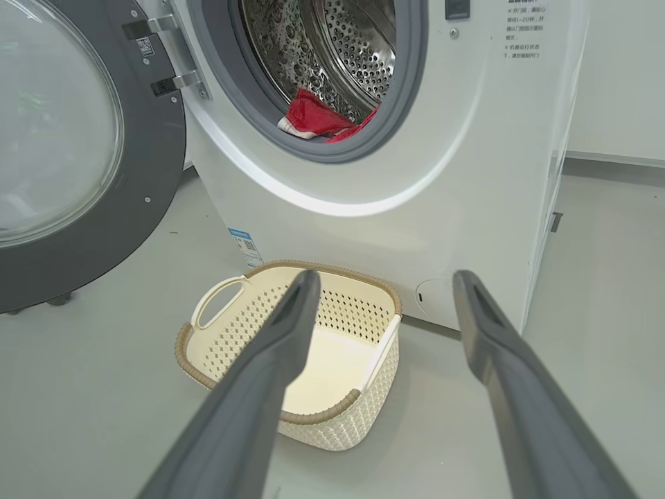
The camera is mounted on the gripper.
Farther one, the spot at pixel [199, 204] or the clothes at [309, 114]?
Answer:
spot at pixel [199, 204]
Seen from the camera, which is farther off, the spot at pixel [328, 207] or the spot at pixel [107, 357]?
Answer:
spot at pixel [107, 357]
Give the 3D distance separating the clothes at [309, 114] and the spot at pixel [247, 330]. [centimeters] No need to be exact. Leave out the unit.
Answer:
36
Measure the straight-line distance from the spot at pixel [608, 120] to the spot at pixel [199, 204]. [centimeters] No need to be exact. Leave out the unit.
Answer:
119
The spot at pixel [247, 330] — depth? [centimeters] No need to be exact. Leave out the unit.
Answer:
57
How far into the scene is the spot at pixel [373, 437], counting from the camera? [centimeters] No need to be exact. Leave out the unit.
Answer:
43
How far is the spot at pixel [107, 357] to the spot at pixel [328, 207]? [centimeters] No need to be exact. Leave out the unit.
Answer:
54
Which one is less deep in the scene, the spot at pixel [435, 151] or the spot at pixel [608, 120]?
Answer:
spot at pixel [435, 151]
